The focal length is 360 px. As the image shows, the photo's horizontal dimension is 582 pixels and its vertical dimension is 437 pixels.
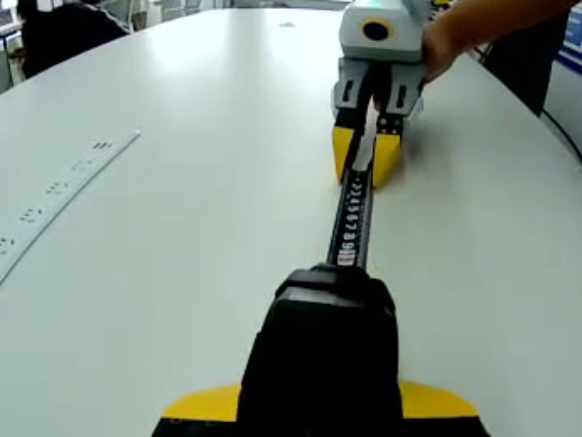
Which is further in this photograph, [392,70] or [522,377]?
[392,70]

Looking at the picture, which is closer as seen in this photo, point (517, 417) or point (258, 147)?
point (517, 417)

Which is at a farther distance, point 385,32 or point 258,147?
point 258,147

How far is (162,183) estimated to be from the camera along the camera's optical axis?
0.31 metres

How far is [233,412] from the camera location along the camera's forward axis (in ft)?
0.30

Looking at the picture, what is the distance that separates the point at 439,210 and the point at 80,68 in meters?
0.89

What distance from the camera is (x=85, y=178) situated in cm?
31.8

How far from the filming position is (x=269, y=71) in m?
0.60

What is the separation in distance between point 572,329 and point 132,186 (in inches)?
14.65

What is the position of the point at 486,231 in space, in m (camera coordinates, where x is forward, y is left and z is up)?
(0.259, -0.158, -0.011)

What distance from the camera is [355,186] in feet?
0.96

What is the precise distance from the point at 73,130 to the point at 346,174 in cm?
37.4

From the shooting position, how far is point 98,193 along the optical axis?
297 millimetres

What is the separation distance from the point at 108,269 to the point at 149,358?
0.08 metres

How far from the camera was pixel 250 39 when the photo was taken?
861 millimetres

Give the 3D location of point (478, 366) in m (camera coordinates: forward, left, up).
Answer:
(0.167, -0.102, -0.084)

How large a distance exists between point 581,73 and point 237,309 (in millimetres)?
2458

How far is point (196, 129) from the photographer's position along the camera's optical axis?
0.40 meters

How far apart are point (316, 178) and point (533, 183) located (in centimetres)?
24.1

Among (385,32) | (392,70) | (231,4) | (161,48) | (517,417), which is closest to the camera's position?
(517,417)

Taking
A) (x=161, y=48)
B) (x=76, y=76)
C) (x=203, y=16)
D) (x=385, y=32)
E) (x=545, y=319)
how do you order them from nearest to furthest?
(x=545, y=319)
(x=385, y=32)
(x=76, y=76)
(x=161, y=48)
(x=203, y=16)

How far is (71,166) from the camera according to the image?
0.34 metres

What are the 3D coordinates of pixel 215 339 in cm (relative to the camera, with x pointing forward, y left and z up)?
(18.7, 4.3, -6.6)
